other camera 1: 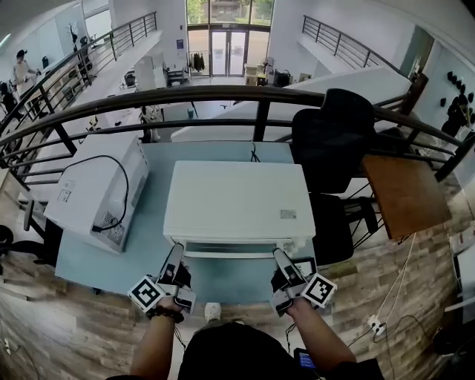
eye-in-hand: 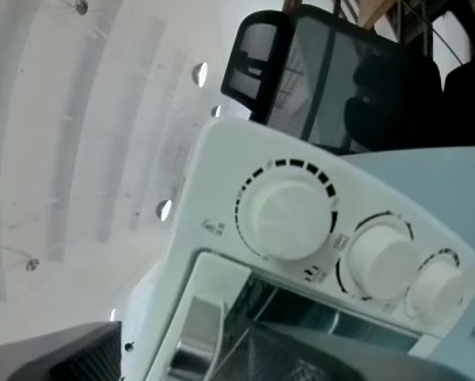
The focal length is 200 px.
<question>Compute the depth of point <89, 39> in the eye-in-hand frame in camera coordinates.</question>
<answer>approximately 2.29 m</answer>
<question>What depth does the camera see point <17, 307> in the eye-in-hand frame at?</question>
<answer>approximately 1.59 m</answer>
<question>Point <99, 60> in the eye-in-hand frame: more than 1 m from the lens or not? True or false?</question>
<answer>true</answer>
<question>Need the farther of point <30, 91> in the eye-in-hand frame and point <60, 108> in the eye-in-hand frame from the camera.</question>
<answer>point <60, 108> in the eye-in-hand frame</answer>
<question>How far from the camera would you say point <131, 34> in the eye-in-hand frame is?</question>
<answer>approximately 3.07 m</answer>
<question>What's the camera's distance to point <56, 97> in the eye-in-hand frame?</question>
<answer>approximately 2.06 m</answer>
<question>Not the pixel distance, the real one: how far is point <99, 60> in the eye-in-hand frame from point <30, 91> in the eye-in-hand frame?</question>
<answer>approximately 1.36 m</answer>
